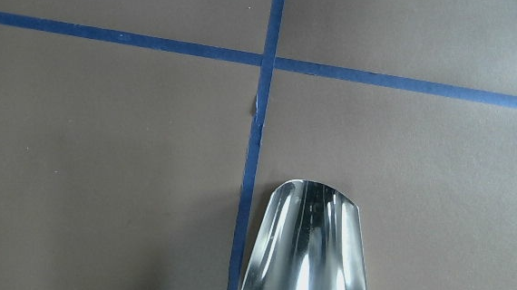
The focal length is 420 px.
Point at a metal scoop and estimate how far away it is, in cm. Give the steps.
Position in the image: (305, 275)
Edge pixels: (247, 268), (365, 268)
Size in pixels = 365 - 247 = 118 px
True size ≈ 9.5 cm
Depth = focal length · true size / size in pixels = 420 · 9.5 / 118 = 33.8 cm
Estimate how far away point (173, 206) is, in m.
0.348
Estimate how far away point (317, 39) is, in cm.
35.2
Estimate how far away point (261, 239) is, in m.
0.332
